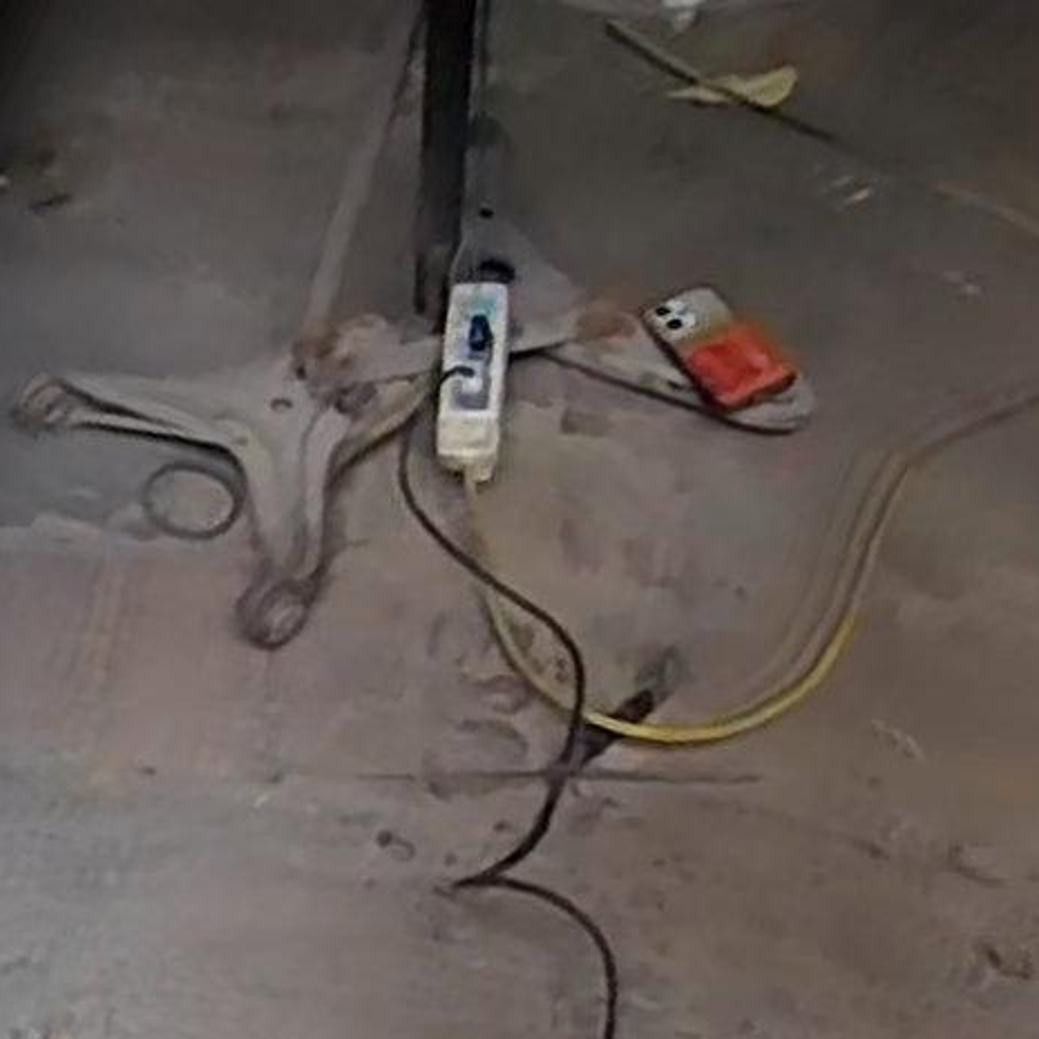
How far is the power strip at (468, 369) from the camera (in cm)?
143.9
